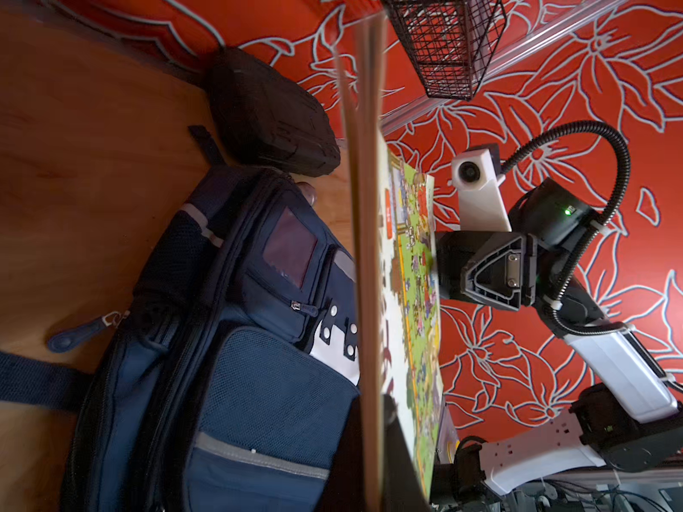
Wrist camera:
- the bag at pixel (x=242, y=354) z distance from camera: 286 millimeters
- the bag at pixel (x=242, y=354) to the black hard case at pixel (x=269, y=115) straight line: 295 millimeters
- the black hard case at pixel (x=269, y=115) z distance from camera: 406 millimeters
